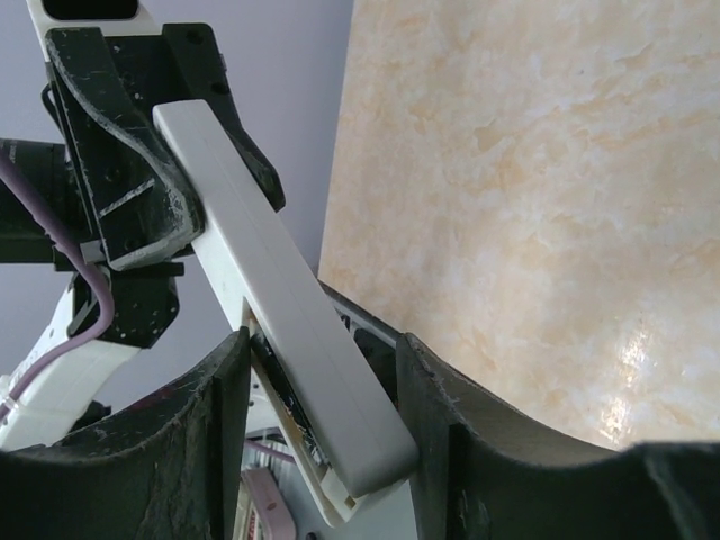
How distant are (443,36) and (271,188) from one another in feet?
1.57

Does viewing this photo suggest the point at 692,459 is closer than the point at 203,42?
Yes

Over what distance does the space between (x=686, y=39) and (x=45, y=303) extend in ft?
2.51

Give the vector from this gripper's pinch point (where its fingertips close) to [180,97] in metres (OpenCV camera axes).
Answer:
(-0.068, -0.096, 0.059)

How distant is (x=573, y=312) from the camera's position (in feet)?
1.35

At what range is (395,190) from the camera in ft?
2.05

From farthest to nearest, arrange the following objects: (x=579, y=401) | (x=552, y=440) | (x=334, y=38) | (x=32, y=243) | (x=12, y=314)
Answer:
(x=334, y=38)
(x=12, y=314)
(x=579, y=401)
(x=32, y=243)
(x=552, y=440)

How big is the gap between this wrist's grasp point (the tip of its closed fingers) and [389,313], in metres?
0.49

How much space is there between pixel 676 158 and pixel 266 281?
0.34 metres

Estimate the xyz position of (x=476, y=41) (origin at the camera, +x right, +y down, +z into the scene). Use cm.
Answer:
(12.0, -23.7, 50.7)

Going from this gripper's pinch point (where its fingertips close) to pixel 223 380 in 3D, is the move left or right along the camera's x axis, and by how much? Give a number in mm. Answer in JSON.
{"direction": "left", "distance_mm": 19}

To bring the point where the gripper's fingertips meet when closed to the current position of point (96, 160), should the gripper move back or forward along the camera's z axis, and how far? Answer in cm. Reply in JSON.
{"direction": "forward", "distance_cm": 4.7}

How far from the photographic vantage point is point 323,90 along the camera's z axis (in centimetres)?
78.3

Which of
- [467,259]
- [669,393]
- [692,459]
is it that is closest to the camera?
[692,459]

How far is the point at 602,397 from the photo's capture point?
0.39 m

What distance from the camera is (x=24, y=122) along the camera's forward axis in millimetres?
595

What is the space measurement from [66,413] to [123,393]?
1.313 ft

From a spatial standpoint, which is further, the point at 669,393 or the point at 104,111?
the point at 669,393

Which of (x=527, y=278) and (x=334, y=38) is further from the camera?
(x=334, y=38)

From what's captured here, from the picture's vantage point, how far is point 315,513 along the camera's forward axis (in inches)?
31.32

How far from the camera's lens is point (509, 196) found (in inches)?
18.45

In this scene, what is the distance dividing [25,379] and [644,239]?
474 millimetres

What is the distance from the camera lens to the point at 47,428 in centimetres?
38.5

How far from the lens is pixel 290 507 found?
0.88m

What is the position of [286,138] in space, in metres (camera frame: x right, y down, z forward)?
(-0.119, -0.210, 0.776)

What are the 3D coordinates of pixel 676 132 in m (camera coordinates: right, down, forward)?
(0.219, -0.095, 0.343)

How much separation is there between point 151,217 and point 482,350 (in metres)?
0.39
